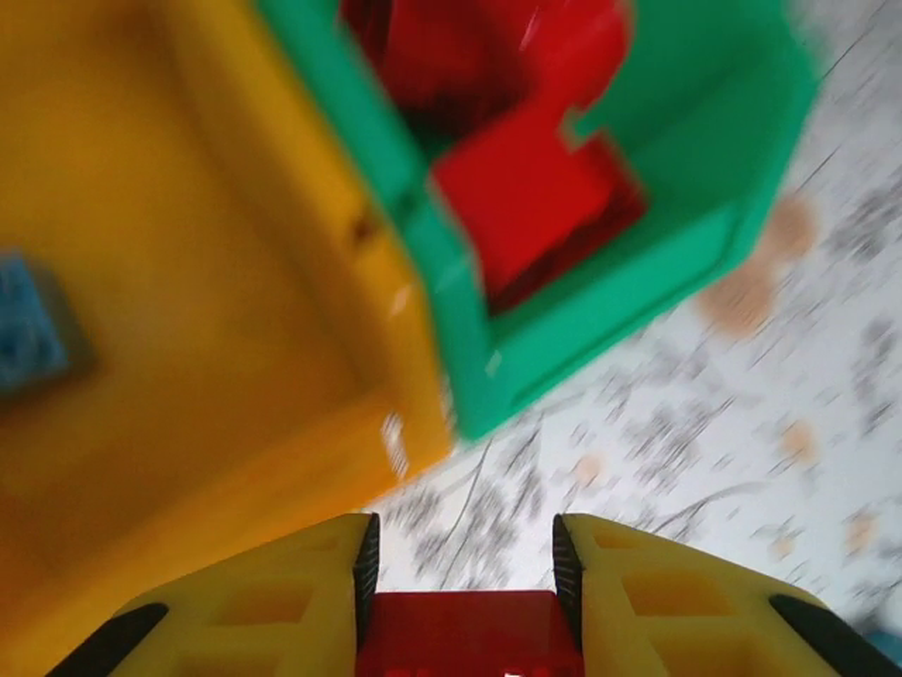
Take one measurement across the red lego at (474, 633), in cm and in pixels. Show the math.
Physical size ≈ 2.7 cm
Edges: (368, 633), (570, 633)
Size in the image = 570 - 368 = 202 px
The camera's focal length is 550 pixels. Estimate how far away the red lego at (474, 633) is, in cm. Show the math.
Distance from the camera = focal length · physical size / size in the image = 550 · 2.7 / 202 = 7.4 cm
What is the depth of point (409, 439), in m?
0.135
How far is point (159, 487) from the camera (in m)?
0.158
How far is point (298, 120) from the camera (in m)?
0.104
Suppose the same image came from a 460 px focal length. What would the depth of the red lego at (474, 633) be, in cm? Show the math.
Distance from the camera = focal length · physical size / size in the image = 460 · 2.7 / 202 = 6.1 cm
